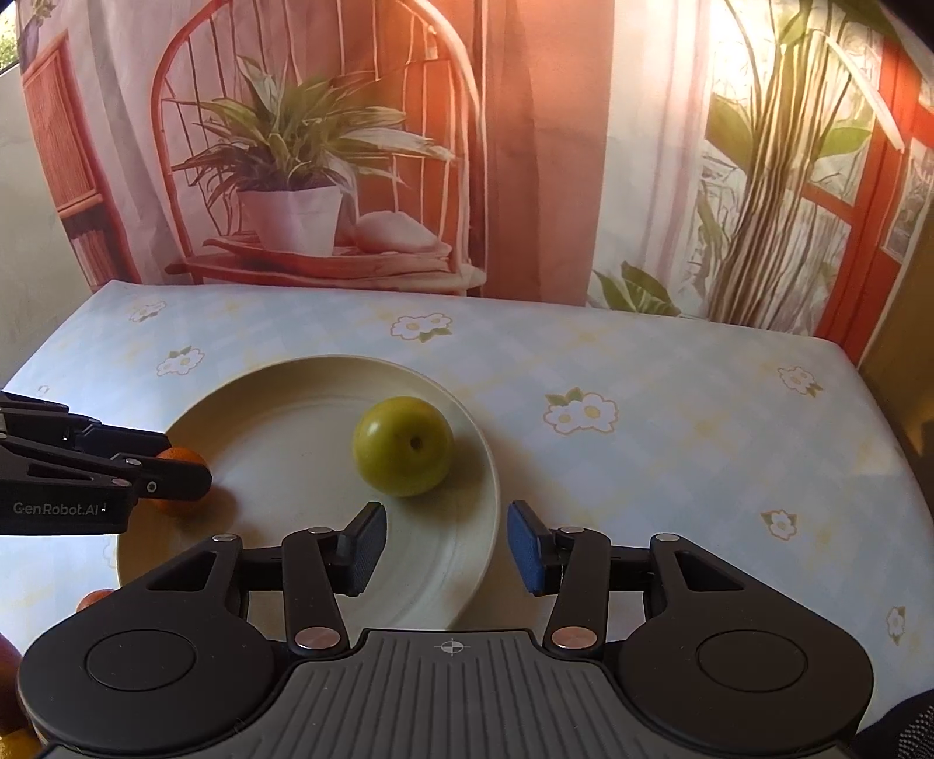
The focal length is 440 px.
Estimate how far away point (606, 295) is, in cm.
43.9
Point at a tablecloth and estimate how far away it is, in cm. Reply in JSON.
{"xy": [671, 467], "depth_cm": 22.0}
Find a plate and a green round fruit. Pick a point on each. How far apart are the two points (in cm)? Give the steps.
Plate: pixel (280, 420), depth ≈ 24.8 cm
Green round fruit: pixel (403, 446), depth ≈ 18.4 cm
Difference across the image ≈ 8.1 cm
Depth difference = 24.8 − 18.4 = 6.4 cm
Total distance = √(difference across the image² + depth difference²) = √(8.1² + 6.4²) = 10.3 cm
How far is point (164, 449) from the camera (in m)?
0.21
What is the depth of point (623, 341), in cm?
30.2
